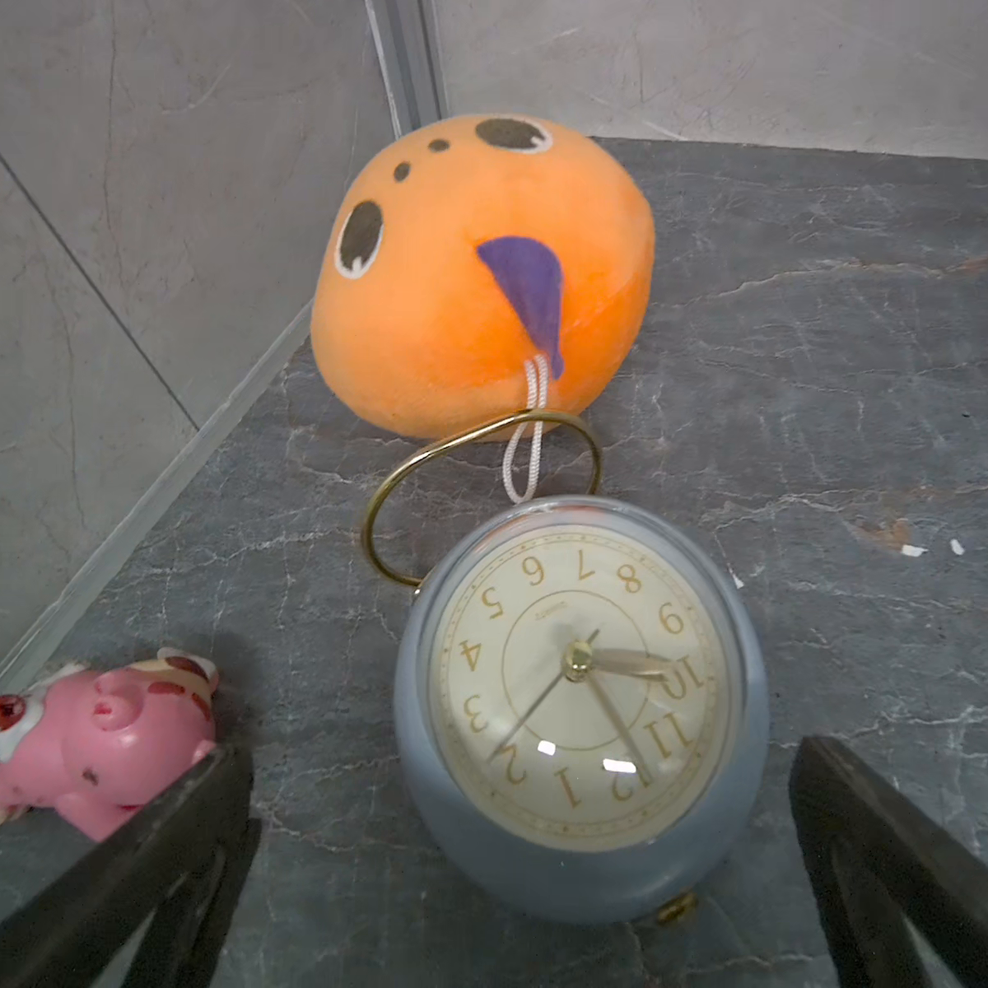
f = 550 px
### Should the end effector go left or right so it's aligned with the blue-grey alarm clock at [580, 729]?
Should be right.

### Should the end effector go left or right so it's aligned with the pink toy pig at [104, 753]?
Should be left.

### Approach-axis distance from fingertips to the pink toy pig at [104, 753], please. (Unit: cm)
3.0 centimeters in the pointing direction.

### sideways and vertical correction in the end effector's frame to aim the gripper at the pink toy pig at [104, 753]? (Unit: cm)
Shift 10.3 centimeters left and 3.0 centimeters down.

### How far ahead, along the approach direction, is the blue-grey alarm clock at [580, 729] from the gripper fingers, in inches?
0.7 inches.

